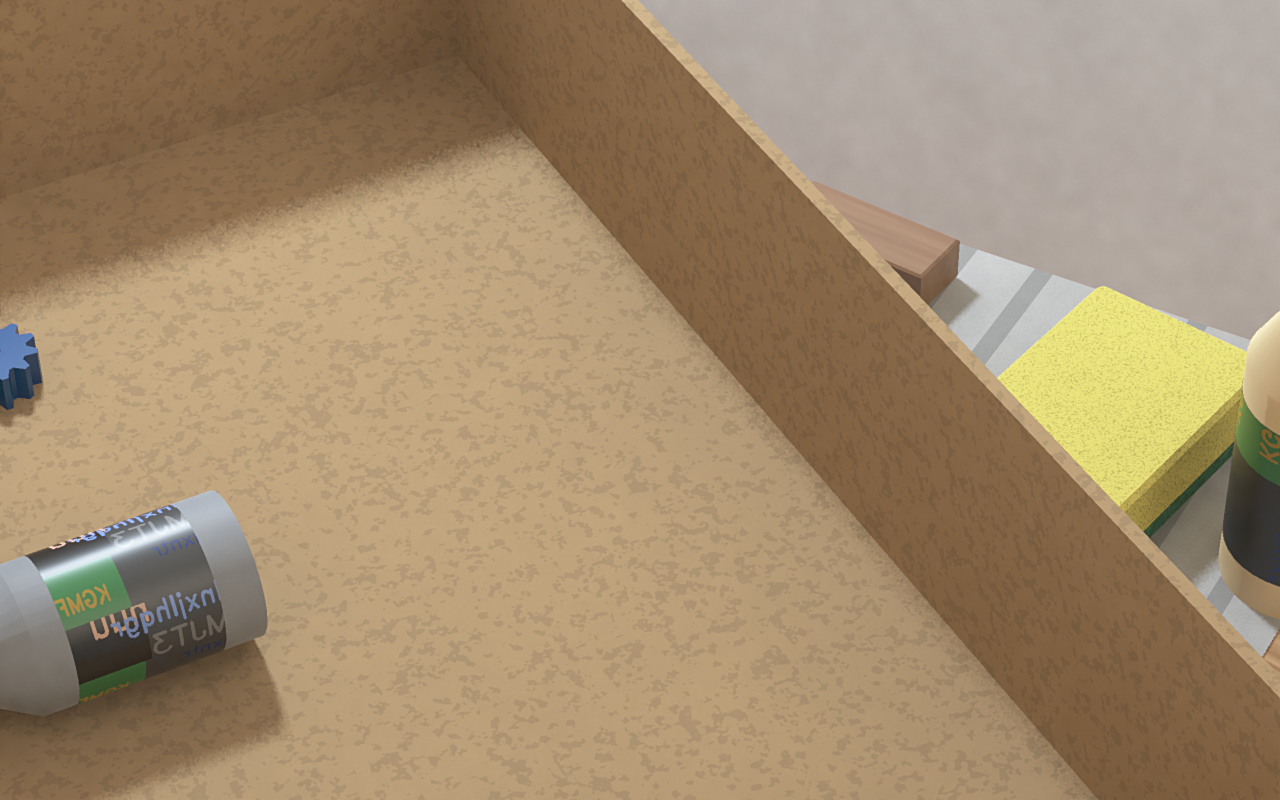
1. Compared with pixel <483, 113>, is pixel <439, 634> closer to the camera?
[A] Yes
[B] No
A
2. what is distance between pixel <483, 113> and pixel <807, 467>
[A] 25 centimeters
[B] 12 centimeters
A
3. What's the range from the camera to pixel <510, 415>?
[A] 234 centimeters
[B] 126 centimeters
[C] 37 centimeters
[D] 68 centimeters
B
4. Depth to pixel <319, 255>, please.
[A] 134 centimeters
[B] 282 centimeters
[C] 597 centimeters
A
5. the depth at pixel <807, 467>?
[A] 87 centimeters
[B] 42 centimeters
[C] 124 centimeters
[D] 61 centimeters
C
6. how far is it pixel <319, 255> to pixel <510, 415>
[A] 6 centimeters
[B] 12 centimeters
B
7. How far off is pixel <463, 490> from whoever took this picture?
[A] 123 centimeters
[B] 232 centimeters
A
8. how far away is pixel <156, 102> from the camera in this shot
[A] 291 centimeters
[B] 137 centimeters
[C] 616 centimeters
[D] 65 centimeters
B
